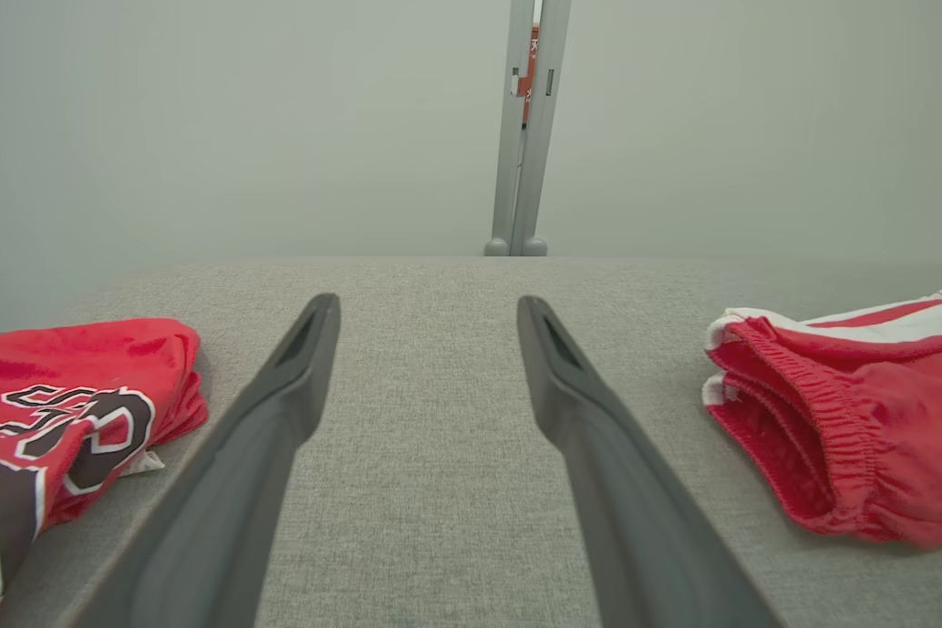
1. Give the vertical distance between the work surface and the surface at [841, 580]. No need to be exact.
~0.00 meters
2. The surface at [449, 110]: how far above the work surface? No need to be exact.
~0.07 meters
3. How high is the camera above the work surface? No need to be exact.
~0.19 meters
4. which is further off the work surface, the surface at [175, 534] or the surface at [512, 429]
the surface at [175, 534]
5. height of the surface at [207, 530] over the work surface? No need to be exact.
~0.13 meters
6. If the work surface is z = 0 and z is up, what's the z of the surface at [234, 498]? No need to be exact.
~0.13 meters
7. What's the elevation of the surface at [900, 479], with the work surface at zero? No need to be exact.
~0.04 meters
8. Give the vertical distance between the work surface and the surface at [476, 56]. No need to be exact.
~0.14 meters
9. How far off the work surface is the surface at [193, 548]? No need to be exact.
~0.13 meters
